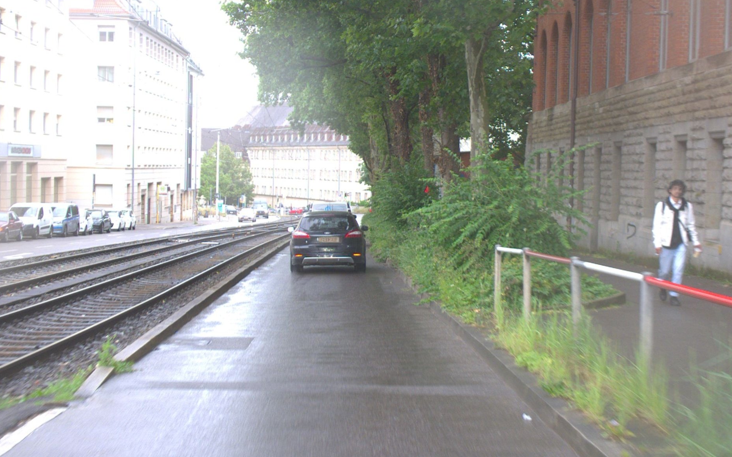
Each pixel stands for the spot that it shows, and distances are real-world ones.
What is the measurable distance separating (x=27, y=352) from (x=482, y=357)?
17.6 feet

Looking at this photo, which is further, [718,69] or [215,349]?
[718,69]

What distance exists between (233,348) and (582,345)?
15.3 feet

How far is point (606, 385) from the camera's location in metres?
8.73

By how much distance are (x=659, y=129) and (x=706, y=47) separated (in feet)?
9.05

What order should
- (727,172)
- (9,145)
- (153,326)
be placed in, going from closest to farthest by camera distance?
(153,326), (727,172), (9,145)

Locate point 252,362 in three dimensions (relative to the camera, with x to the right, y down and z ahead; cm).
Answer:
(-113, 132, 1336)

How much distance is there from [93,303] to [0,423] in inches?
495

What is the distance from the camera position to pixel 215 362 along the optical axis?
13.1 m

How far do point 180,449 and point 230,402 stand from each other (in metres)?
1.93

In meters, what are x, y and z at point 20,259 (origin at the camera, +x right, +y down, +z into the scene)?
(-8.95, 0.81, 34.77)

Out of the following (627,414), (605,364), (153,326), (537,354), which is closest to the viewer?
(627,414)

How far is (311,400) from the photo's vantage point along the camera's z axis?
1078 centimetres

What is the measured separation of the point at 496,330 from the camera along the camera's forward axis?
15.1 m

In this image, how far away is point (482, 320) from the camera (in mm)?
16167

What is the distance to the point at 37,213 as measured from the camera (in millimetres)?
65317

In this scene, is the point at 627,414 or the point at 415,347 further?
the point at 415,347

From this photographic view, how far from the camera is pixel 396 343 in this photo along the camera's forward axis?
15169mm

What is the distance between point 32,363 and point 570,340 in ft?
17.4

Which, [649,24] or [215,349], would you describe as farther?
[649,24]

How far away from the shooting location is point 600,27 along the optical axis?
39493 millimetres

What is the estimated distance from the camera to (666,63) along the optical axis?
1191 inches

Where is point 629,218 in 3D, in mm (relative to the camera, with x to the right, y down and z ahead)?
(6415, -244, 32773)
